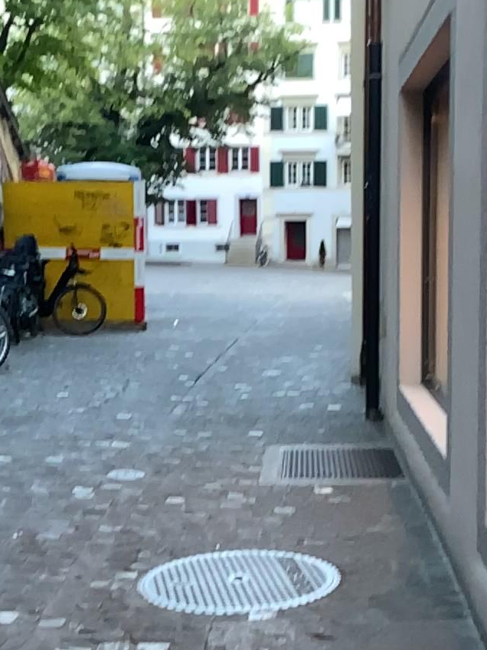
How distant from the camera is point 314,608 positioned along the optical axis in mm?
4034

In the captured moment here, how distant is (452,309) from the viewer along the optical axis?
433 cm

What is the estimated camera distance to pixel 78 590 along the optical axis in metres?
4.24

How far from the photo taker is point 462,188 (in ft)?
13.6

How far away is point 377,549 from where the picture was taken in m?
4.72
